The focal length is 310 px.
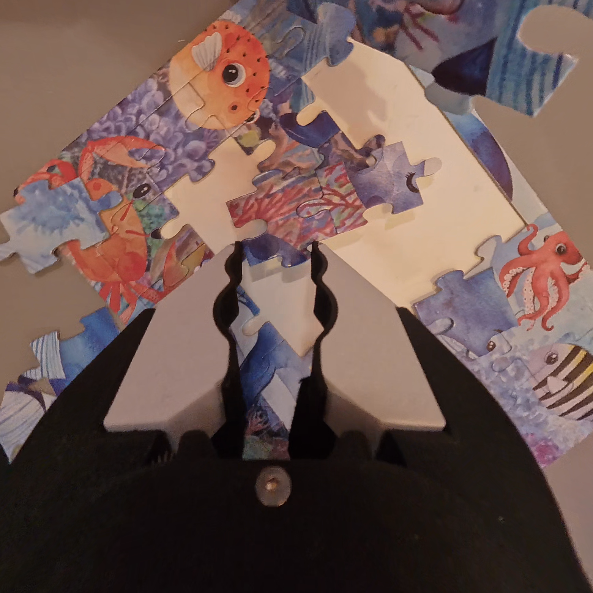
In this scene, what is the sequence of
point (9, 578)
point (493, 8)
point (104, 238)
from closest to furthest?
point (9, 578) < point (493, 8) < point (104, 238)

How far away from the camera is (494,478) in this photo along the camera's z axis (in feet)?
0.195

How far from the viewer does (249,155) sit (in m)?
0.156

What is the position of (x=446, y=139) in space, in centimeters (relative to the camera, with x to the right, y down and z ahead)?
(7.9, -8.4, 16.2)

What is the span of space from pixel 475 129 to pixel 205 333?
17.4 centimetres

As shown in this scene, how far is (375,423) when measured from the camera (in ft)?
0.218

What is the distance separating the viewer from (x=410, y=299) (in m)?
0.173

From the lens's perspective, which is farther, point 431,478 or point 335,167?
point 335,167

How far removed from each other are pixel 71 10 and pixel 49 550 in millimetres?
219

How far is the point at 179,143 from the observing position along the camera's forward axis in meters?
0.151

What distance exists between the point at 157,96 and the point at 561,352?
0.850 feet

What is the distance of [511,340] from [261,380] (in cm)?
14.0

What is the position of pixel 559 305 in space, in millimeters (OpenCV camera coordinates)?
(143, 4, 179)

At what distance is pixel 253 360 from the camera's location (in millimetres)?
170

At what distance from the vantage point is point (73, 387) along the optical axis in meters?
0.067

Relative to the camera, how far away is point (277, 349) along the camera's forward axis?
171mm

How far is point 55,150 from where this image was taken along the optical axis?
0.481ft

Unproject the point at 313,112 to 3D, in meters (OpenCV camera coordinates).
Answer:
(0.008, -0.097, 0.155)

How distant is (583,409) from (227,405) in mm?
214

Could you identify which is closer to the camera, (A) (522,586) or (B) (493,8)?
(A) (522,586)

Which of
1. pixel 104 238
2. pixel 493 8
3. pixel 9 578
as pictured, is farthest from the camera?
pixel 104 238

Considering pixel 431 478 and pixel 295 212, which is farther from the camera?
pixel 295 212
